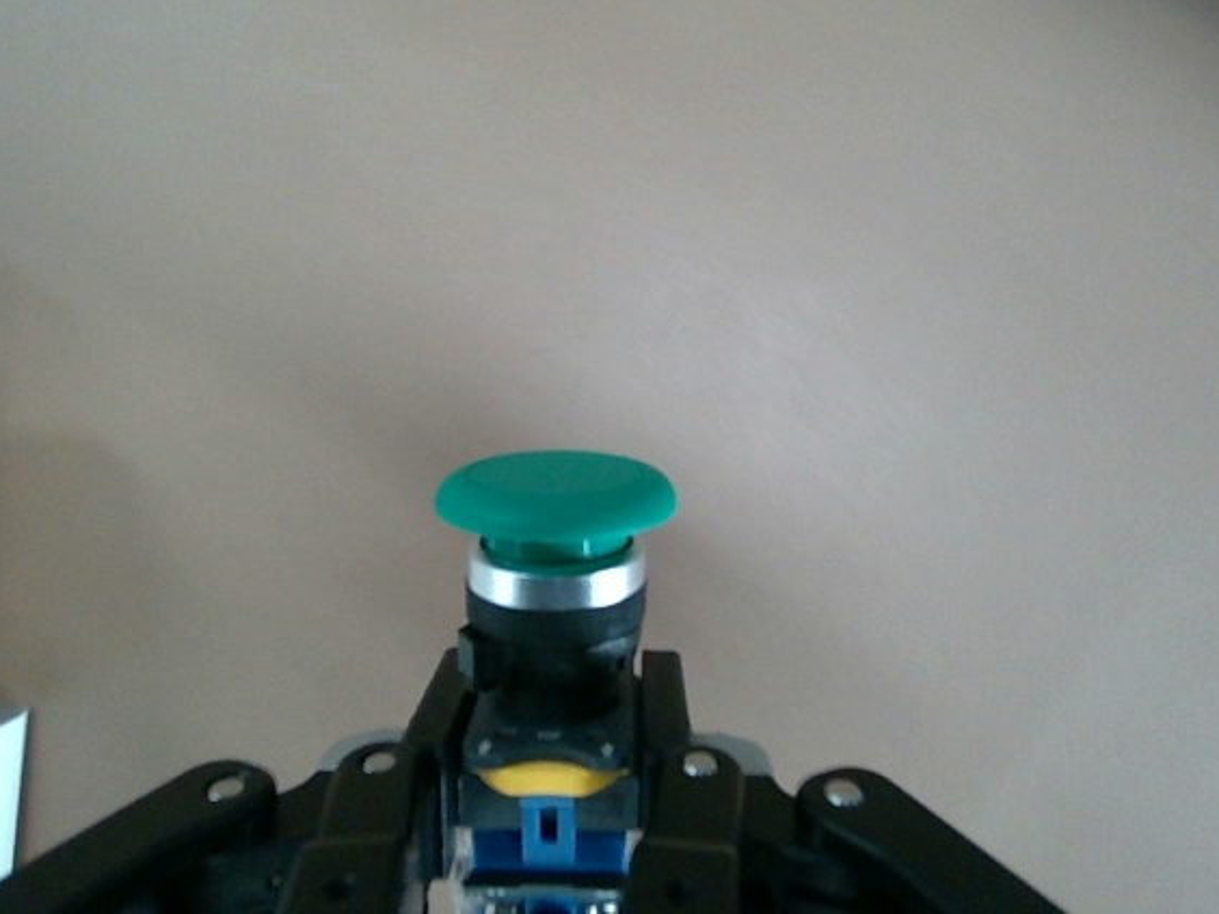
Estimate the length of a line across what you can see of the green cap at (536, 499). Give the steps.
Actual size ≈ 4.1 cm
Opposite edges: (440, 490), (672, 513)
Size in the image = √((672 − 440)² + (513 − 490)²) = 233 px
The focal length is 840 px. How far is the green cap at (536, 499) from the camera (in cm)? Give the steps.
Distance = focal length × actual size ÷ size in the image = 840 × 4.1 ÷ 233 = 14.8 cm
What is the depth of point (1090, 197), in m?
0.37
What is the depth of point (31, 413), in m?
0.40
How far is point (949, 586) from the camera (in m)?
0.38
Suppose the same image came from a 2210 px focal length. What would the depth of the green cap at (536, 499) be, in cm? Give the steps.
Distance = focal length × actual size ÷ size in the image = 2210 × 4.1 ÷ 233 = 38.9 cm
